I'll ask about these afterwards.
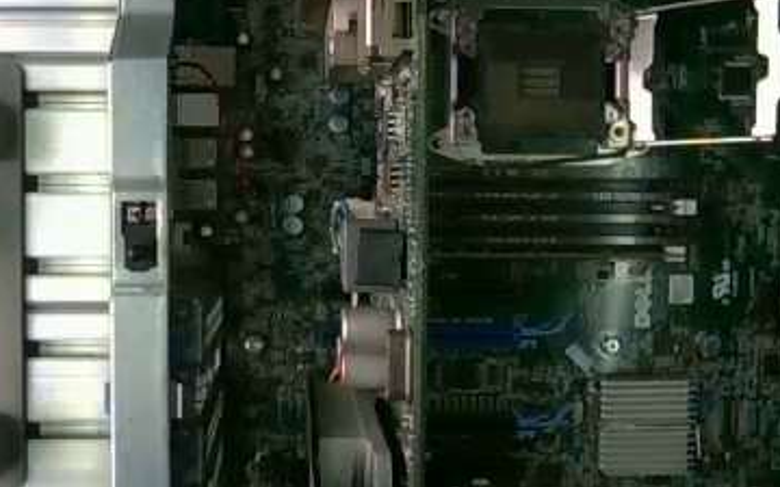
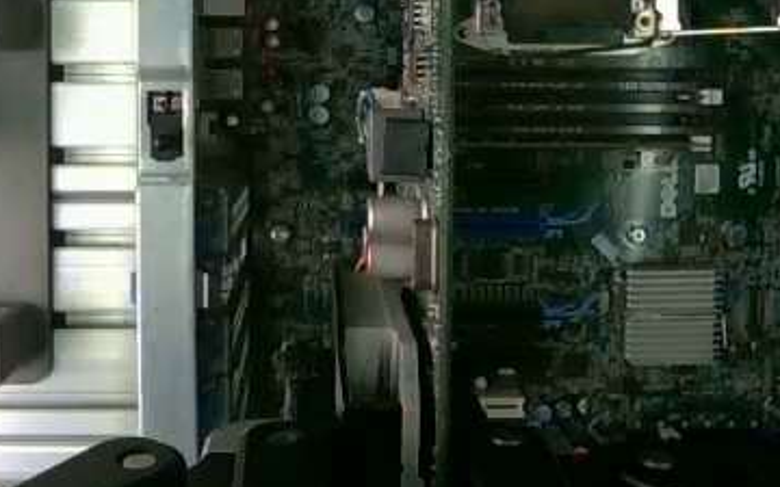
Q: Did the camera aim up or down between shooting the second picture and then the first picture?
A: Up
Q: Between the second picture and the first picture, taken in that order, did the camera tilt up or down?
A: Up
